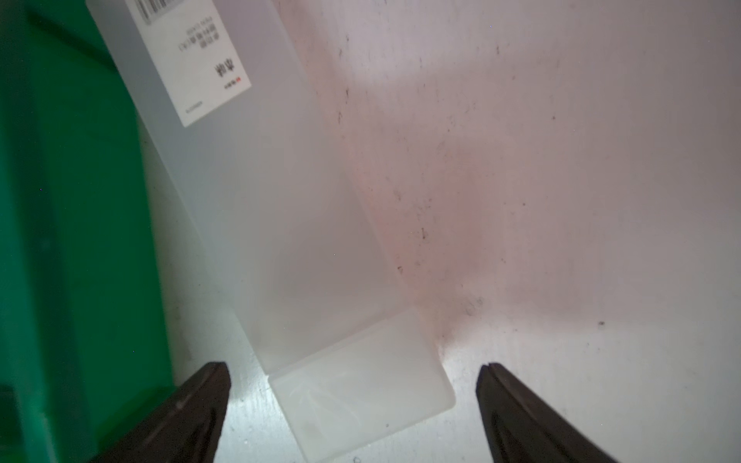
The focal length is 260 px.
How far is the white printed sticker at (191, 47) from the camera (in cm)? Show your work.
True size ≈ 3.3 cm
Edges: (155, 64), (226, 31)
Apparent size = √((226 − 155)² + (64 − 31)²) = 78 px
Distance from the camera = focal length × true size ÷ apparent size = 260 × 3.3 ÷ 78 = 11.0 cm
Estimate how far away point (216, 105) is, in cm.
11.1
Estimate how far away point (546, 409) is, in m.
0.074
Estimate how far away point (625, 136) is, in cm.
11.9
